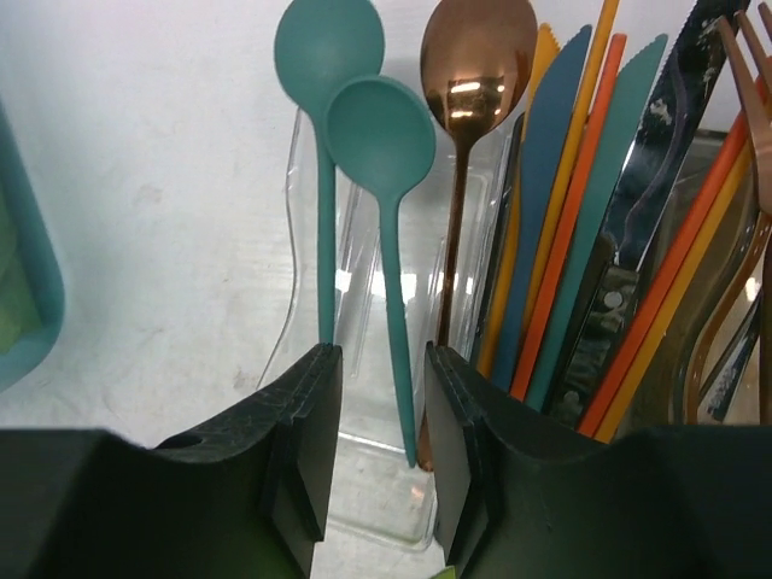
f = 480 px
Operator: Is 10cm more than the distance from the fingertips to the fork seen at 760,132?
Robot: no
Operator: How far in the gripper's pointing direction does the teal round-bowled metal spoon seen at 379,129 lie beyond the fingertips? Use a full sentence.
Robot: Projected onto the approach axis, the distance from the fingertips to the teal round-bowled metal spoon seen at 379,129 comes to 2.8in.
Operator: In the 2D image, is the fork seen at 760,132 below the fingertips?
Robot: No.
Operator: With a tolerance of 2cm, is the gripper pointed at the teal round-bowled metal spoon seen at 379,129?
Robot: no
